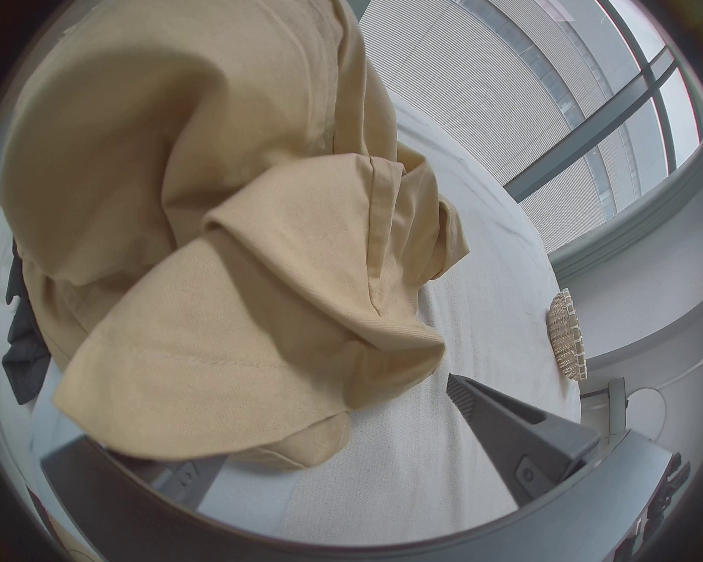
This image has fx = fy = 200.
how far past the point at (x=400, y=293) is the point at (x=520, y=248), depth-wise 14.1 in
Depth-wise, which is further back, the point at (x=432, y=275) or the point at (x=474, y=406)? the point at (x=432, y=275)
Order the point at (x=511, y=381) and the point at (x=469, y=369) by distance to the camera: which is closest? the point at (x=469, y=369)
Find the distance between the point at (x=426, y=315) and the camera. 7.6 in
